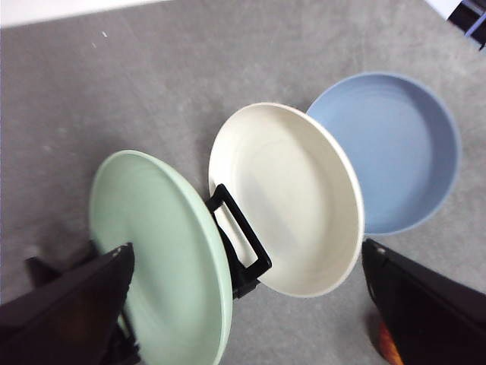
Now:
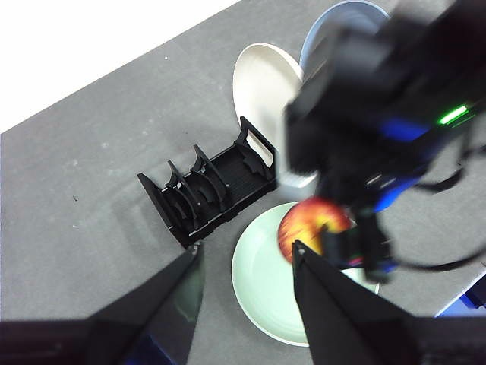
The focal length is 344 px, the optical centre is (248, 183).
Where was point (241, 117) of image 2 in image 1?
[220, 185]
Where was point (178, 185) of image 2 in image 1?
hidden
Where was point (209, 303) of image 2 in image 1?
out of view
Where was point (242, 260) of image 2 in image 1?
out of view
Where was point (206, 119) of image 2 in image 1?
[153, 153]
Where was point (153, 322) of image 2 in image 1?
on the gripper
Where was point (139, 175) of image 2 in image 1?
[27, 256]
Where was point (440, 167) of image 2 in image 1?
hidden
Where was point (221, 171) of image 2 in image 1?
hidden
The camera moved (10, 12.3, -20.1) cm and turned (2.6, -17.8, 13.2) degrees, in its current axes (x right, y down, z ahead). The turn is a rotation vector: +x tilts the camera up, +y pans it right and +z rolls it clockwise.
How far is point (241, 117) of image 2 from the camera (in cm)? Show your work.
Match in image 1: (220, 185)
Lens distortion: small
Corrected for the turn = (220, 185) rotated by (-2.6, 17.8, -13.2) degrees = (331, 195)
Shift in x = 331 - 241 = 90 px
Pixels from centre = 331 - 248 = 83 px
Depth = (focal length * move right - pixels from centre * move ahead) / shift = (344 * 10 - 83 * (-20.1)) / 90 = (3440 - (-1668.3)) / 90 = 5108.3 / 90 = 56.8 cm
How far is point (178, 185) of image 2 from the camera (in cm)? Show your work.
Match in image 1: hidden, so can't triangulate
Estimated depth ~ 58.4 cm
